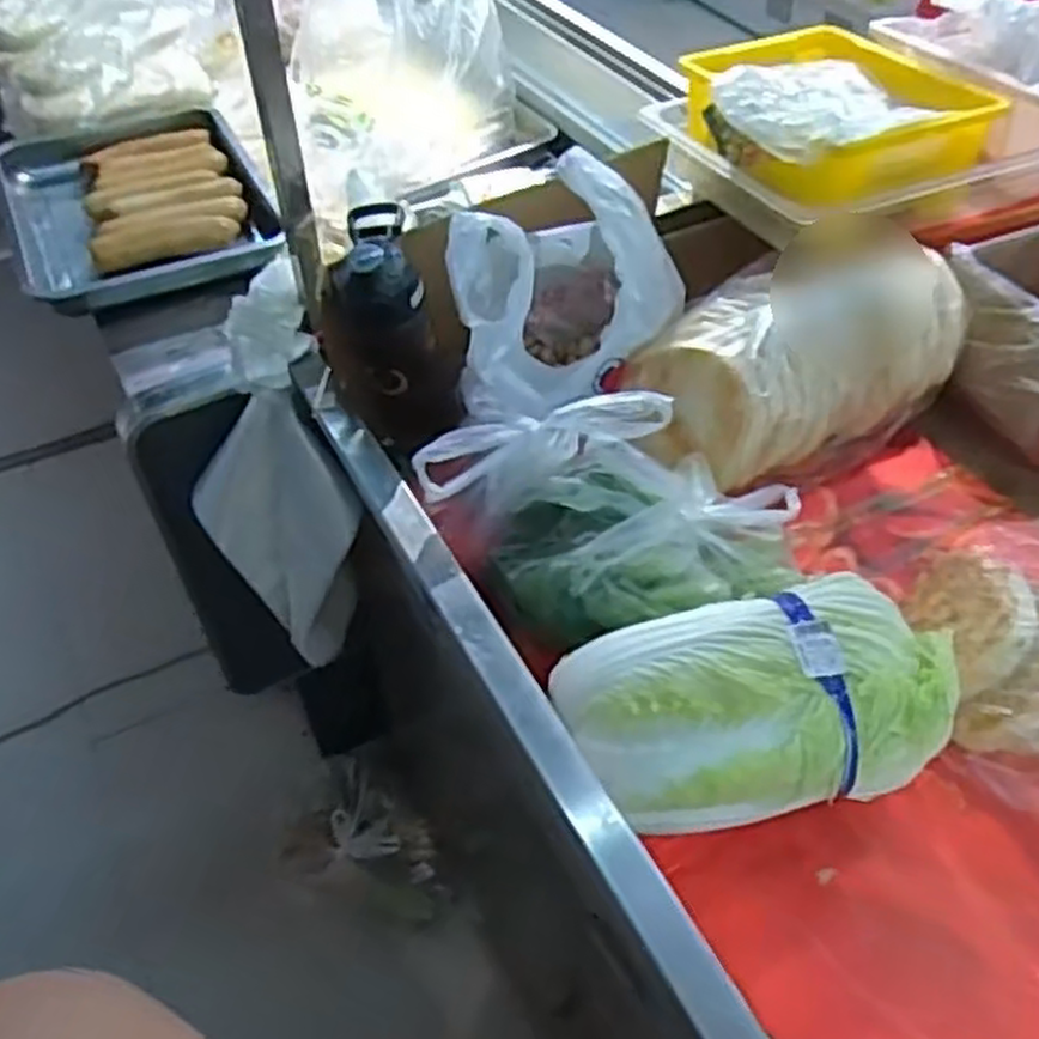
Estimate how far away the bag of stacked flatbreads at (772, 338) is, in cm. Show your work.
Edge pixels: (654, 457), (948, 263)
Physical size ~ 30.8 cm
Apparent size = sqrt((948 - 654)**2 + (457 - 263)**2) = 352 px
Focal length ~ 950 px
Depth = focal length * physical size / apparent size = 950 * 30.8 / 352 = 83.1 cm
